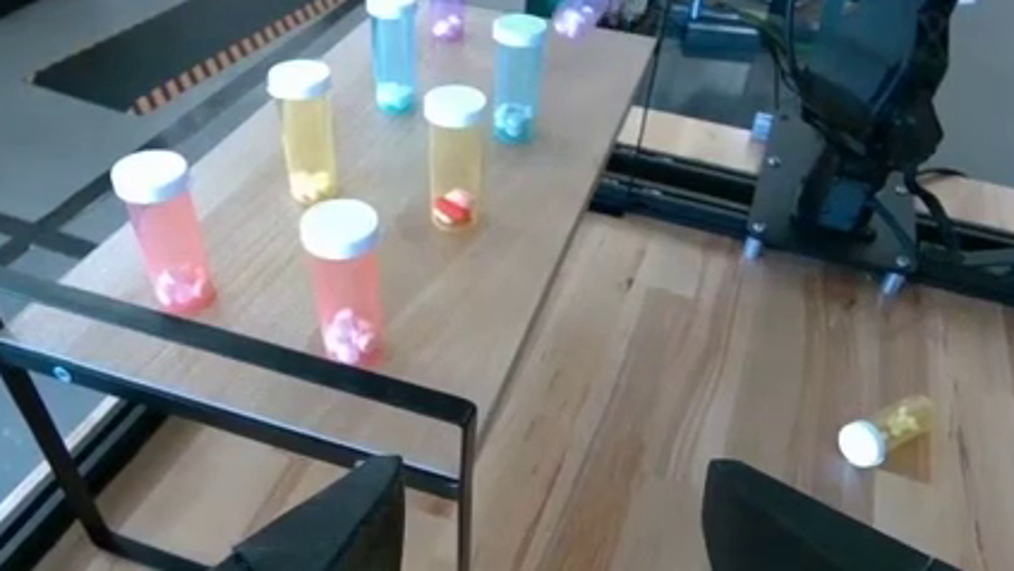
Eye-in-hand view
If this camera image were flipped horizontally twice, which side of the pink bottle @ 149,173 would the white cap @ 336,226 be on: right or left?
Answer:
Right
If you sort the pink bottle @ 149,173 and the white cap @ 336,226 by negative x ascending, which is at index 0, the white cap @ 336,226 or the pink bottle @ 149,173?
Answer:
The white cap
